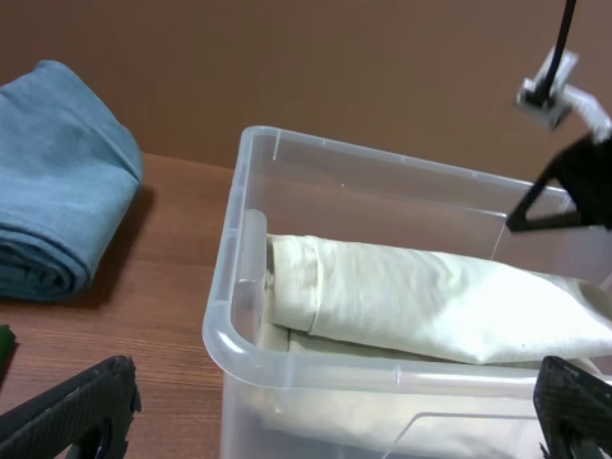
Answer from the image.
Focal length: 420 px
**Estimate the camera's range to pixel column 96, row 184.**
about 39.4 cm

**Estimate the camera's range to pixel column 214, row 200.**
about 51.9 cm

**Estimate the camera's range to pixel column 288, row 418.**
about 15.7 cm

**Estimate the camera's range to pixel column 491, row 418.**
about 17.3 cm

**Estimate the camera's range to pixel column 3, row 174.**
about 35.7 cm

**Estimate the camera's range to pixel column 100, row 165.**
about 42.2 cm

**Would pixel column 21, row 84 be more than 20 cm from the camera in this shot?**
yes

